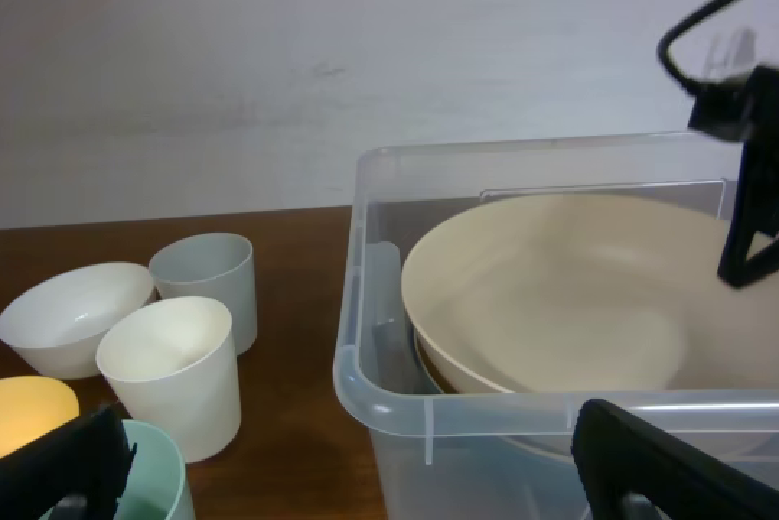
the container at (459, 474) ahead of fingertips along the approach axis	3.1 cm.
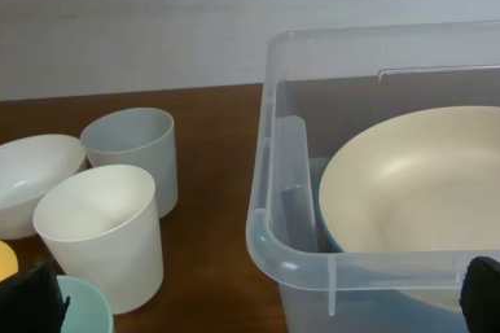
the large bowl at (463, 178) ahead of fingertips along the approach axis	22.1 cm.
